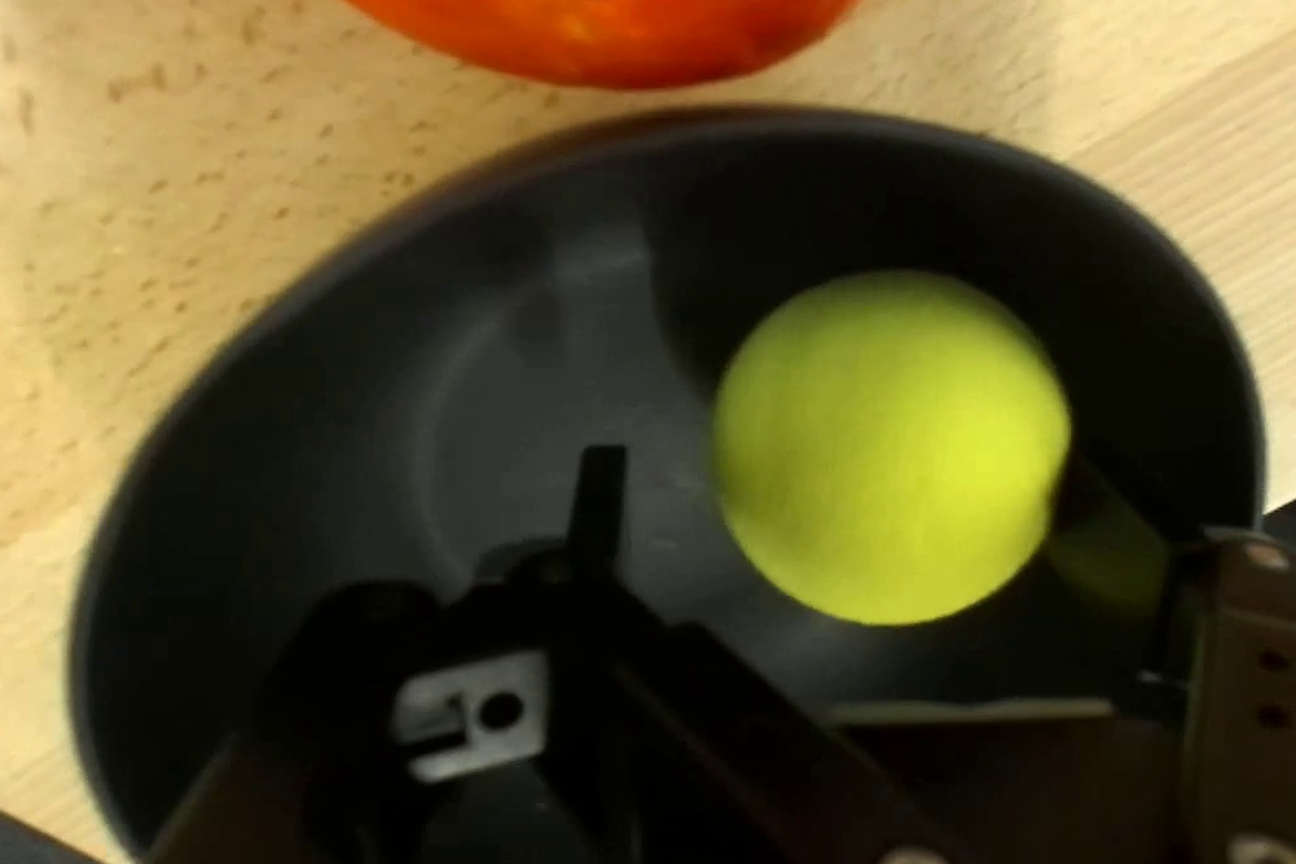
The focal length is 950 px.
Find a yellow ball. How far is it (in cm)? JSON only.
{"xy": [896, 450], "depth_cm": 14.3}
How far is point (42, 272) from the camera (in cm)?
15.8
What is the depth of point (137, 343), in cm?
16.7
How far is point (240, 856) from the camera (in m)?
0.076
